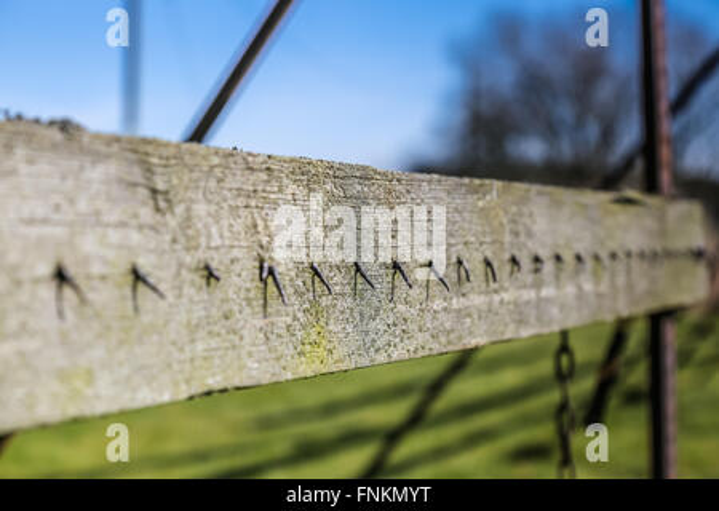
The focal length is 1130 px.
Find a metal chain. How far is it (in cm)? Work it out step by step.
Location: (564, 406)
Edges: (563, 331), (566, 476)
Size in pixels = √((566 - 563)² + (476 - 331)²) = 145 px
True size ≈ 17.0 cm
Distance from the camera = focal length · true size / size in pixels = 1130 · 17.0 / 145 = 132.5 cm
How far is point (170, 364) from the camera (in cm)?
79.9
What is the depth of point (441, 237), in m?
0.95
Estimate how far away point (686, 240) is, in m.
1.35
